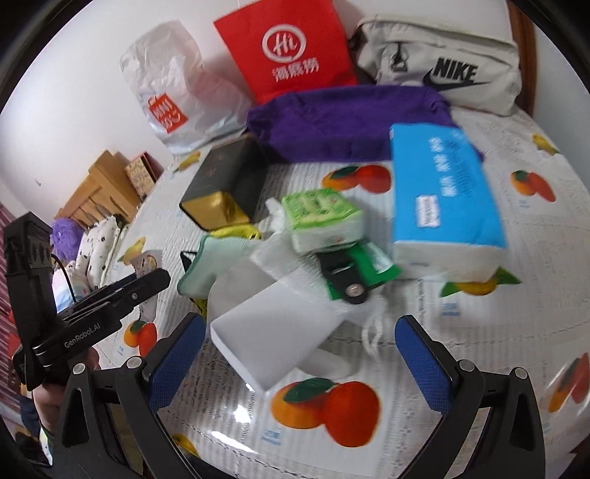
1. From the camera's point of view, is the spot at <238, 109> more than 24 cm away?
Yes.
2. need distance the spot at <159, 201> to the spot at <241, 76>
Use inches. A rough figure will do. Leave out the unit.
14
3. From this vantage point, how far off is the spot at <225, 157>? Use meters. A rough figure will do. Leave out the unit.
0.26
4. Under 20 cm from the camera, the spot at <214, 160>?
No.
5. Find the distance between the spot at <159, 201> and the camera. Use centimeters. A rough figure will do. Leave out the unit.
40
